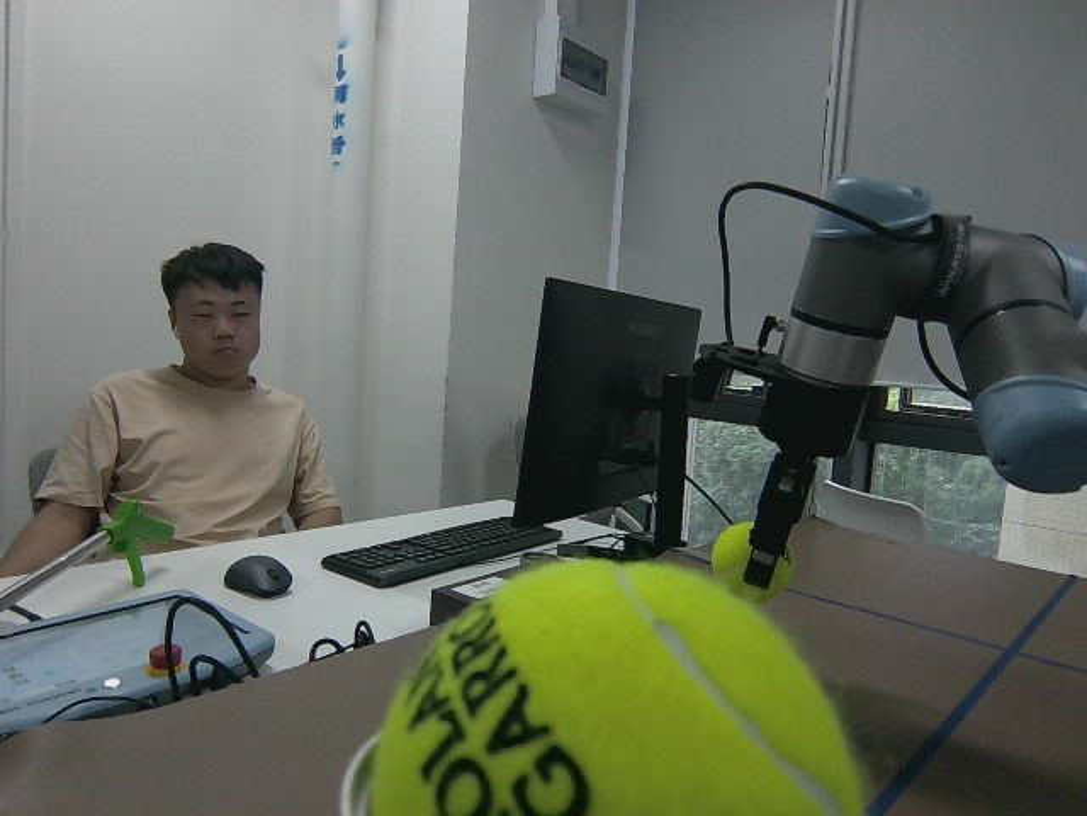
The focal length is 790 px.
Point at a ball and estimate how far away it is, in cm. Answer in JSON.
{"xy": [602, 687], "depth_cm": 9.4}
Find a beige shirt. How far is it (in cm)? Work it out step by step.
Pixel: (216, 459)
Edges: (77, 416), (338, 502)
Size in pixels = sqrt((338 - 77)^2 + (502 - 416)^2) = 275 px
Actual size: about 54.4 cm
Distance = focal length * actual size / size in pixels = 790 * 54.4 / 275 = 156.3 cm
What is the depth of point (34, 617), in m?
0.907
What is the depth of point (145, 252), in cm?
229.7
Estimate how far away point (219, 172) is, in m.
2.425
